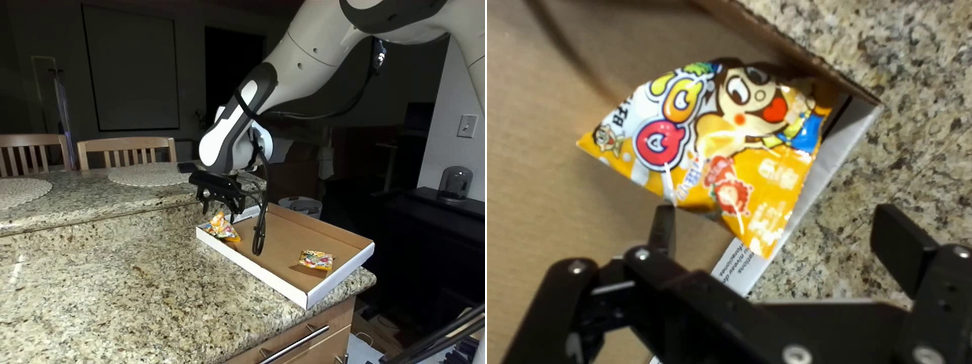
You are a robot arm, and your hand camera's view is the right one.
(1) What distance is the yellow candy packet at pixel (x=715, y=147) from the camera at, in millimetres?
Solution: 148 mm.
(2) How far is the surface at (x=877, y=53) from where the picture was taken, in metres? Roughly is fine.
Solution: 0.20 m.
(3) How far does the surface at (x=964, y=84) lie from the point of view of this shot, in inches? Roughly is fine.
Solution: 9 in.
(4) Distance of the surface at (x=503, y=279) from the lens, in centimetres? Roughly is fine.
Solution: 20 cm.
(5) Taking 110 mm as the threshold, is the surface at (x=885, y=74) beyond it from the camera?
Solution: Yep.
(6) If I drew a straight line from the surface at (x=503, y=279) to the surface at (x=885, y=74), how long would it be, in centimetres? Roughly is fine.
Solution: 24 cm.
